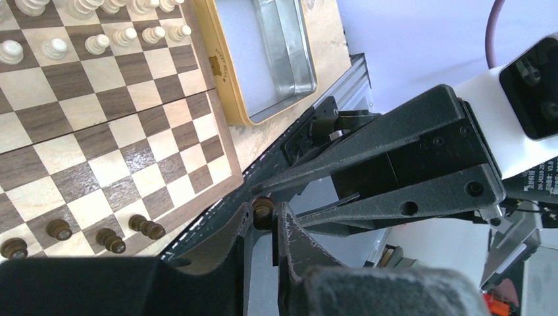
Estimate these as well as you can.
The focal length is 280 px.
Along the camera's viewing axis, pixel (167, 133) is 32.7 centimeters out.
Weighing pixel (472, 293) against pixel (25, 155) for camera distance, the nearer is pixel (472, 293).
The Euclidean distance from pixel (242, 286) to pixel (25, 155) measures 26.0 centimeters.
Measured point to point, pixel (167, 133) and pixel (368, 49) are 57.7 centimeters apart.
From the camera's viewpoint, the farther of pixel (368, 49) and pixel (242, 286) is pixel (368, 49).
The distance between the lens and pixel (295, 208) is 55.4 centimeters.
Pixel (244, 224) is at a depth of 10.8 centimeters.
